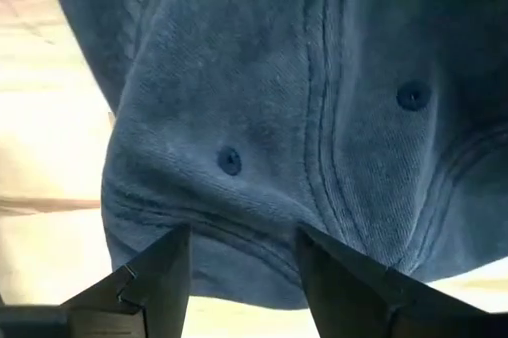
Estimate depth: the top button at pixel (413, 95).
Roughly 10.8 cm from the viewpoint.

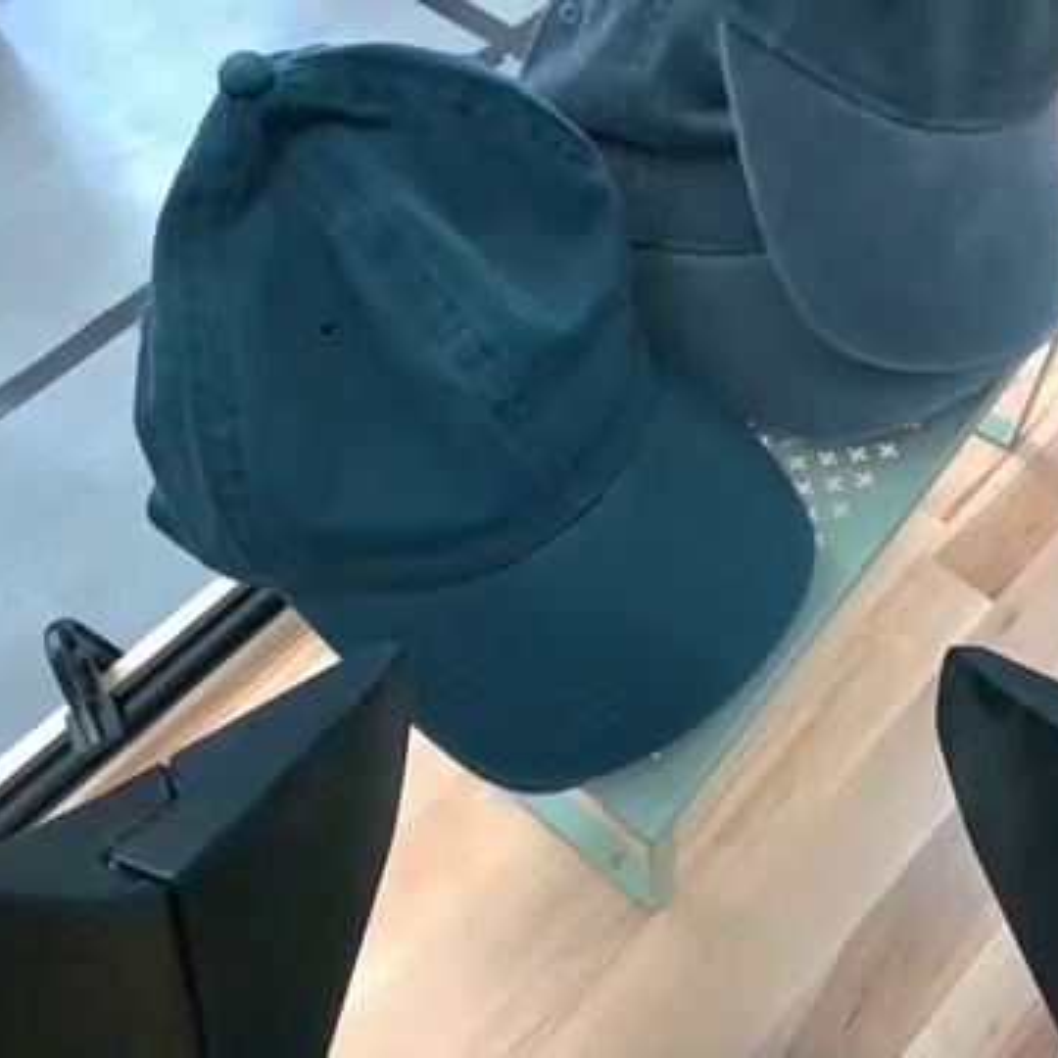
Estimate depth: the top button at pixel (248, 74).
Roughly 25.6 cm from the viewpoint.

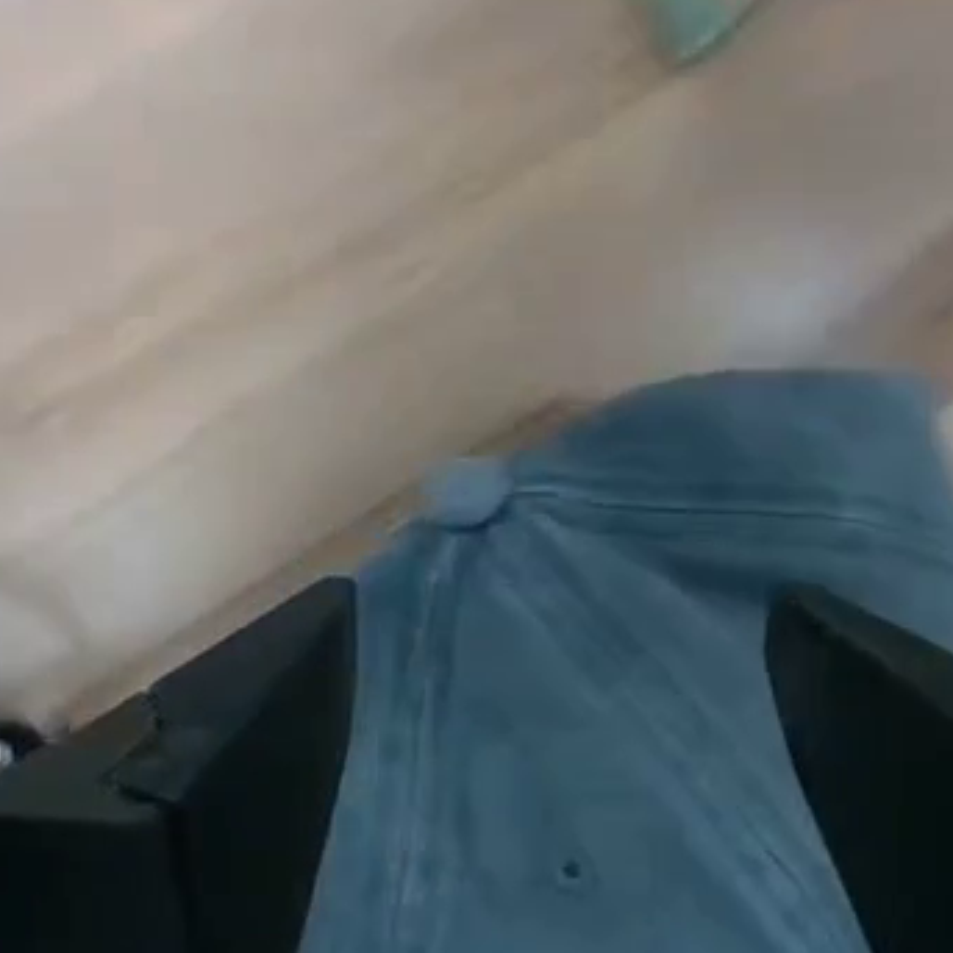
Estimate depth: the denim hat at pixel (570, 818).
Roughly 15.4 cm from the viewpoint.

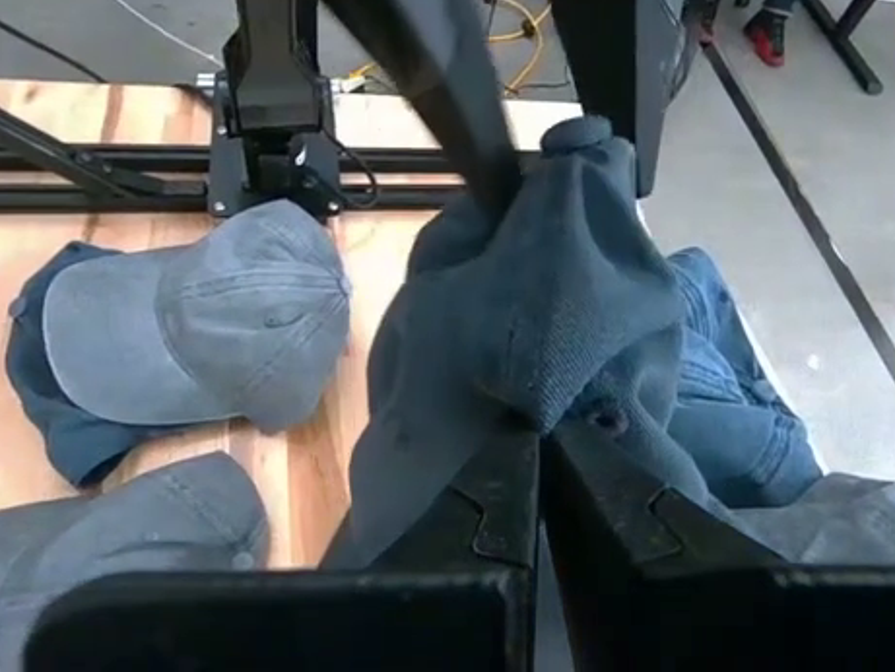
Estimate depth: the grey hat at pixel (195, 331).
Roughly 47.3 cm from the viewpoint.

